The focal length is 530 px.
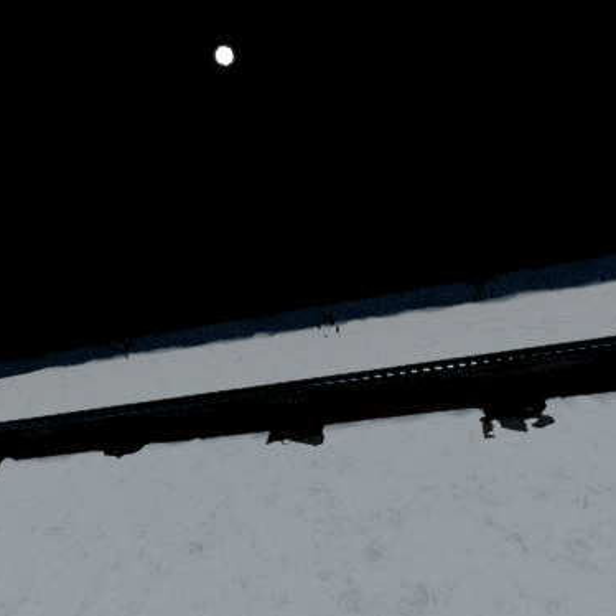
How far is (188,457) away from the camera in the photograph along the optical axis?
8.19ft

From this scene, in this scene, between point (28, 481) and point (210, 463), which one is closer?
point (210, 463)

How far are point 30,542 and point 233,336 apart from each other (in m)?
2.12

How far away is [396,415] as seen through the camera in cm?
237

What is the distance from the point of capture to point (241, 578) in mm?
1790

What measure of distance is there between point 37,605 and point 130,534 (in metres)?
0.38

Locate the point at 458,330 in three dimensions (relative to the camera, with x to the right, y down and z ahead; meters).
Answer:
(0.84, 0.12, 3.03)

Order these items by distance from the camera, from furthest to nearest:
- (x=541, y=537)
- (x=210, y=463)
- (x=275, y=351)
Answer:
(x=275, y=351) → (x=210, y=463) → (x=541, y=537)

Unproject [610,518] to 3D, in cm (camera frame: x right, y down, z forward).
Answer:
(90, 63, 167)

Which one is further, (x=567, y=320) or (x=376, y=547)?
(x=567, y=320)

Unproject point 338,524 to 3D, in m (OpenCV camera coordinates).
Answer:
(0.10, 0.76, 1.91)

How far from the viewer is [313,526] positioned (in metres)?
1.91

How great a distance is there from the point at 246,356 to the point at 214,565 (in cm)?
168

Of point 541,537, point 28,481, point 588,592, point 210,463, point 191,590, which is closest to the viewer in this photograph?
point 588,592

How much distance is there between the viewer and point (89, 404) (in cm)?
325

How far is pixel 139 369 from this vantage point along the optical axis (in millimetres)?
3695

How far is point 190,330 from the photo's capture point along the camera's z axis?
463cm

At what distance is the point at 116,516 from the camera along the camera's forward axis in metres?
2.23

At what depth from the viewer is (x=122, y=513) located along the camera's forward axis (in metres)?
2.25

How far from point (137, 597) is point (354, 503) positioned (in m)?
0.81

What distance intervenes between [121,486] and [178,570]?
0.66 meters

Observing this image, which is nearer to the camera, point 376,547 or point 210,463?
point 376,547

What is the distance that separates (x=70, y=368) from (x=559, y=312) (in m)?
3.60
